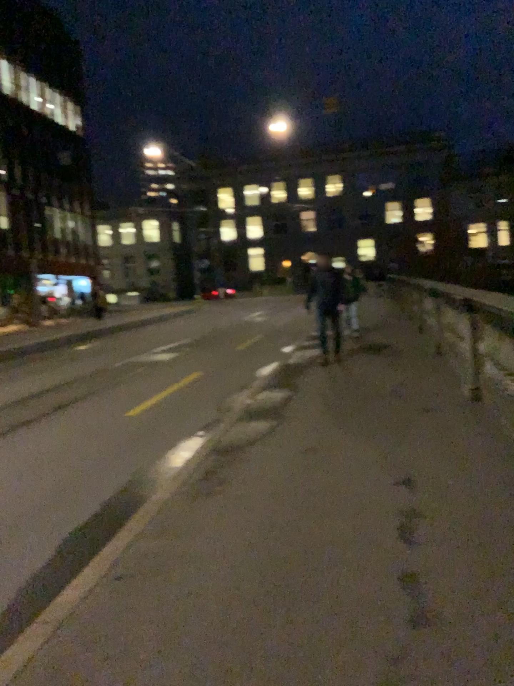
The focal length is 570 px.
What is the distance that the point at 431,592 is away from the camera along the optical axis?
8.50 feet

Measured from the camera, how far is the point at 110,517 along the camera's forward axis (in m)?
4.09

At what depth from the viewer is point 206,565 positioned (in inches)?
122

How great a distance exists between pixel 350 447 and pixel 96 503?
2.12 metres

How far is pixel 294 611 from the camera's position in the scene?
2.59 m

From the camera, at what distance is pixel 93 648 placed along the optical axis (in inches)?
97.7

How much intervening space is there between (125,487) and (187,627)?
2.27m

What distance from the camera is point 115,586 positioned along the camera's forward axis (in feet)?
9.80

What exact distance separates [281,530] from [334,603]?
83cm

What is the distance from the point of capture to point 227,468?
472 centimetres

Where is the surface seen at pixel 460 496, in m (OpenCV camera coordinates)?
(1.28, 1.00, 3.58)

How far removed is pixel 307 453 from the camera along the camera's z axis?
4.90m

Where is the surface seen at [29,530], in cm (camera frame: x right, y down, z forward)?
(-158, 136, 402)

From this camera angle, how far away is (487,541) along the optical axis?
2979 millimetres

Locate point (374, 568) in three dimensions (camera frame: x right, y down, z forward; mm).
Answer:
(592, 1156, 2859)
